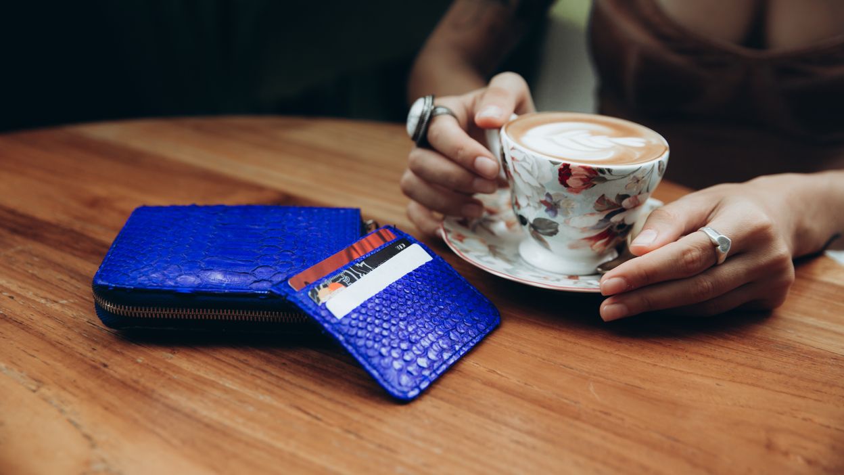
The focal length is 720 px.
(1) For this photo, is the floral patterned saucer @ <504, 246> or the credit card @ <340, 258> closer to the camera?
[A] the floral patterned saucer
[B] the credit card
Solution: B
(2) How far back from the lens is the spot at pixel <282, 357>?
[A] 295 mm
[B] 414 mm
[C] 210 mm
Solution: B
(3) How distant is the white credit card @ <377, 281> from the credit card @ <340, 258>?
[A] 26 mm
[B] 38 mm
Solution: A
(4) how far apart the floral patterned saucer @ <504, 246> and the floral patterned coffee cup @ <579, 185>
[A] 187 mm
[B] 56 mm
[C] 102 mm
[D] 31 mm
Solution: C
(5) How far away from the viewer does the white credit card @ <377, 281> sit?
[A] 122 mm
[B] 227 mm
[C] 66 mm
[D] 423 mm
Solution: D
